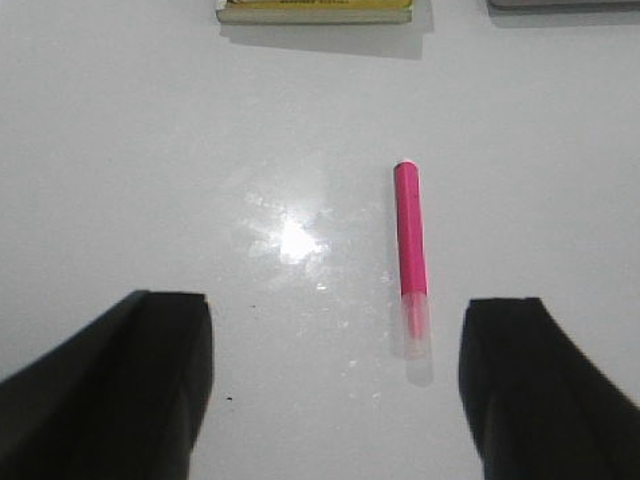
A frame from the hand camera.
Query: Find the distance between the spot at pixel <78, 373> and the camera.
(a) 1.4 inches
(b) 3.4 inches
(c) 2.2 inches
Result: (b) 3.4 inches
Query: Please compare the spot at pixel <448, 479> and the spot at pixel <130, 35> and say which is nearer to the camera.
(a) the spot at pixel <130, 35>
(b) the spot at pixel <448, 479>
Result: (b) the spot at pixel <448, 479>
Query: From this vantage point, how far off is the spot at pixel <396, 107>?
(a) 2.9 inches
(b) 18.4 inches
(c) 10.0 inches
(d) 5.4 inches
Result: (b) 18.4 inches
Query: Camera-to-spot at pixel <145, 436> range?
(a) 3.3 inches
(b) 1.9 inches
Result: (a) 3.3 inches
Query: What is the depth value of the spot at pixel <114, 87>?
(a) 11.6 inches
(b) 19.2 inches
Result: (b) 19.2 inches
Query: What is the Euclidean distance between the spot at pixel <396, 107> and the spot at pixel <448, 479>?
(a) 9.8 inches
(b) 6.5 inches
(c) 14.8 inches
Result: (a) 9.8 inches
